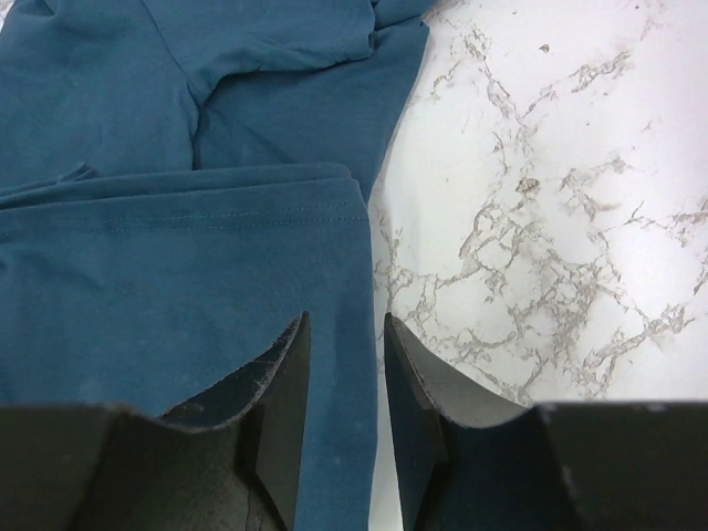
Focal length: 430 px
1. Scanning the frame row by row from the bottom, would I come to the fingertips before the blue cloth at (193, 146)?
yes
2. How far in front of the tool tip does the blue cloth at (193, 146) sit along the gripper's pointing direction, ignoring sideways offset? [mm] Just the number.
111
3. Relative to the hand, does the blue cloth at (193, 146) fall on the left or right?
left
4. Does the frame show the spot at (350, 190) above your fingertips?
yes
